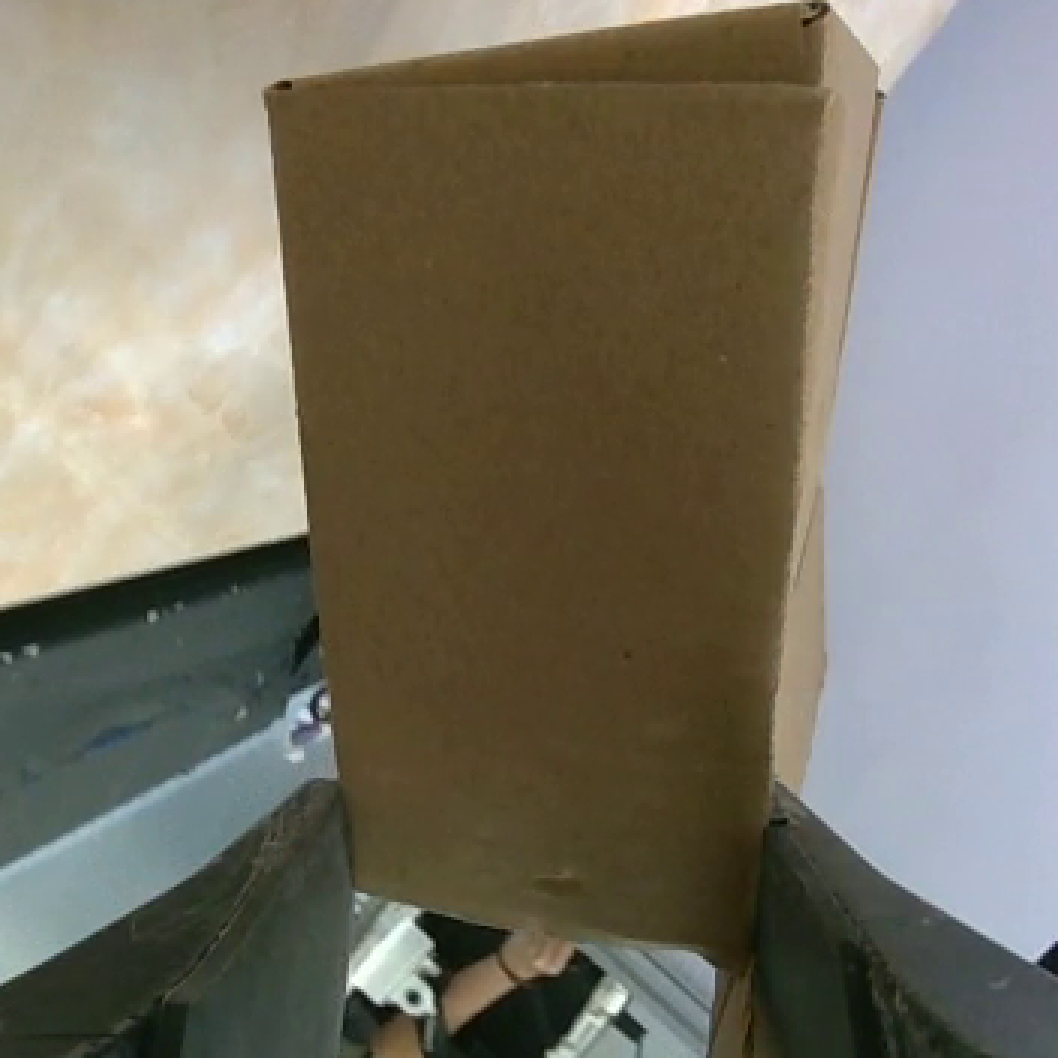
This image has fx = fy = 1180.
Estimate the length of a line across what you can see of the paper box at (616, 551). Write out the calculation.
Actual size ≈ 9.2 cm
Endpoints: (567, 41), (654, 942)
Apparent size = √((654 - 567)² + (942 - 41)²) = 905 px
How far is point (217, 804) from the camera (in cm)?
59.8
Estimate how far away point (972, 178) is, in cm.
73.9
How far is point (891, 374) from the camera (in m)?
0.782
